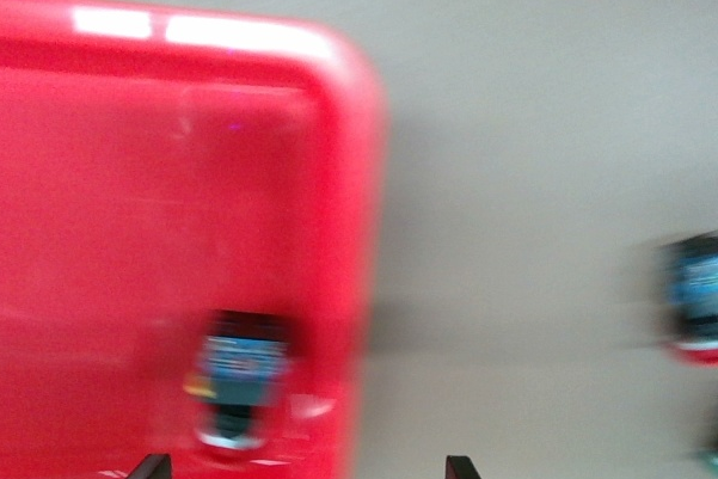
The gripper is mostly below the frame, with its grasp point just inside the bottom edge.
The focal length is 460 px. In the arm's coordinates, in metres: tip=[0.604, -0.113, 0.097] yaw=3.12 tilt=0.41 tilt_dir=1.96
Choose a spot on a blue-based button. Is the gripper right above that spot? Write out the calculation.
Blue-based button: pixel (241, 381)
Spot straight below the gripper: (288, 325)
Error right in the picture ≈ -0.026 m
Error up in the picture ≈ -0.012 m
Picture right, in the arm's axes = (cos(yaw), sin(yaw)) = (cos(3.12), sin(3.12)) = (-1.000, 0.022)
Picture up, in the arm's axes = (-sin(yaw), cos(yaw)) = (-0.022, -1.000)
Move = error right · picture right + error up · picture up = -0.026 · (-1.000, 0.022) + (-0.012) · (-0.022, -1.000) = (0.026, 0.011) m
New position = tip + move = (0.604, -0.113) + (0.026, 0.011) = (0.630, -0.102) m
Distance to move = √(0.026² + 0.011²) = 0.028 m
Lined up (within 0.02 m)? 0.028 ≥ 0.02, so no
